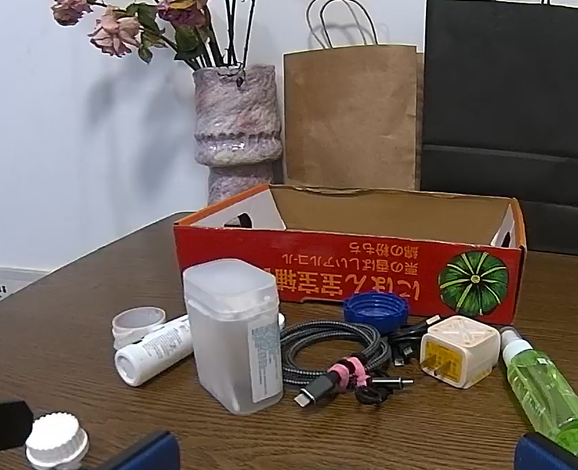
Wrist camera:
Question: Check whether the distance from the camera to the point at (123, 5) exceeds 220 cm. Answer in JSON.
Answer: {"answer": false}

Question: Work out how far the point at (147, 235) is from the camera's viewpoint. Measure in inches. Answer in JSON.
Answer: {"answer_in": 30}

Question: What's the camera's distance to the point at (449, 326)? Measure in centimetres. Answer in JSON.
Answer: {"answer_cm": 35}

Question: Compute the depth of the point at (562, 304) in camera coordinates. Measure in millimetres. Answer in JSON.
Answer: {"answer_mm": 453}

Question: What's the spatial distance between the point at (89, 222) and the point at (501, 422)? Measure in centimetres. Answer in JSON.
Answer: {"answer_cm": 97}

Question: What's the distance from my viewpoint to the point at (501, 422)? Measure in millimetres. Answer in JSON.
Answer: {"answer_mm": 281}

